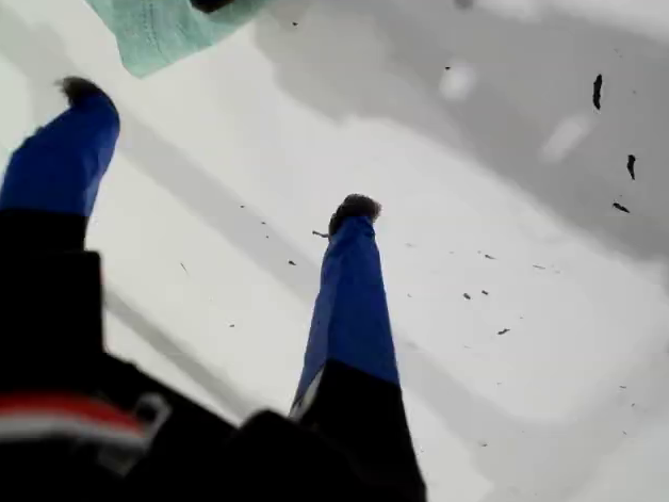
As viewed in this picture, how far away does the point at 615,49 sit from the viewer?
0.16m

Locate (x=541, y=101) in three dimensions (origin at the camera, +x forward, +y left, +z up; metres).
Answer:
(0.173, -0.068, 0.049)

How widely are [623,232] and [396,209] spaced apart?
8.5cm

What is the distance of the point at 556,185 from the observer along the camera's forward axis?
0.19 m

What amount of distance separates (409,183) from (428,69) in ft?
0.15

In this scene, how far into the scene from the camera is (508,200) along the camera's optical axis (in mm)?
200

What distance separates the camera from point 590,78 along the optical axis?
164 millimetres

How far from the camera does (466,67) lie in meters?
0.17

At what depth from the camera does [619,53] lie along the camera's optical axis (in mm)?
156

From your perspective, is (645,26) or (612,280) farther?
(612,280)

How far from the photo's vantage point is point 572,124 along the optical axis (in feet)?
0.57

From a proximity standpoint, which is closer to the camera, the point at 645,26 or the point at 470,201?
the point at 645,26

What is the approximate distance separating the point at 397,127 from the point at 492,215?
5.2cm

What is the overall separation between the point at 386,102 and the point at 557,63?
0.06 m

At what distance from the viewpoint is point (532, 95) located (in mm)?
172

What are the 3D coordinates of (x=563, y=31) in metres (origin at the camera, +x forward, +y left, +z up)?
(0.158, -0.068, 0.066)

